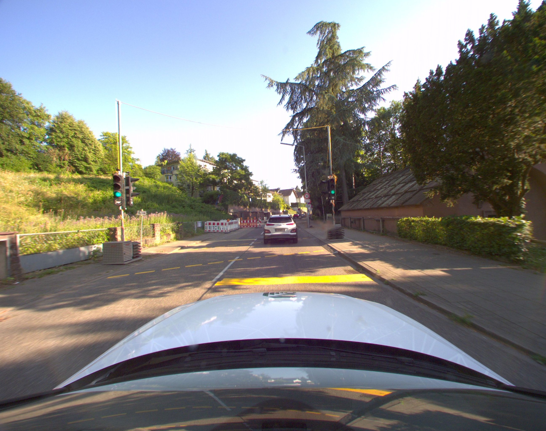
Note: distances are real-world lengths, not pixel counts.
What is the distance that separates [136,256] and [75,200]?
1617cm

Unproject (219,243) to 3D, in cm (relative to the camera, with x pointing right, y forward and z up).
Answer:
(-345, 1222, -173)

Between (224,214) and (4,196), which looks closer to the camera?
(4,196)

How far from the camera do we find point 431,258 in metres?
5.94

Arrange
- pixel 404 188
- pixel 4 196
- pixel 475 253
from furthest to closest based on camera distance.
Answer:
pixel 4 196 → pixel 404 188 → pixel 475 253

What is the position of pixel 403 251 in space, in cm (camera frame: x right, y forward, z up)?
(430, 696, -126)

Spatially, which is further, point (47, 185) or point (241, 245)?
point (47, 185)

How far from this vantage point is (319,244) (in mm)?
10353

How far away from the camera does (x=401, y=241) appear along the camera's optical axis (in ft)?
29.4

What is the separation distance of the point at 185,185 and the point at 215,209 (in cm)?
1782

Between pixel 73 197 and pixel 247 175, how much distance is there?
89.3ft

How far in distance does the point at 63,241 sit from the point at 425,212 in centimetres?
1623

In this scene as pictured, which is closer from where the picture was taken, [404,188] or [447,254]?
[447,254]

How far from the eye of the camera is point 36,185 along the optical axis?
840 inches

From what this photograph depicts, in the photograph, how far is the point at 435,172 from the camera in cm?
798

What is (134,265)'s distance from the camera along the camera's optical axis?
24.1 feet

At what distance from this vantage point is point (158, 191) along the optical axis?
30.9 meters

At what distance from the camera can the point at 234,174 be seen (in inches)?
1598

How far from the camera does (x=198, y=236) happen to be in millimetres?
16547

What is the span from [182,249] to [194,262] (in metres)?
4.31

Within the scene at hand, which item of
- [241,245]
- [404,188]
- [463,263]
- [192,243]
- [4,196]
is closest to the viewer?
[463,263]

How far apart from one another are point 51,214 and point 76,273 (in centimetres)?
1220

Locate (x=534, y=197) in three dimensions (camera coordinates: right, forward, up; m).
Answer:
(13.42, 10.64, 0.88)
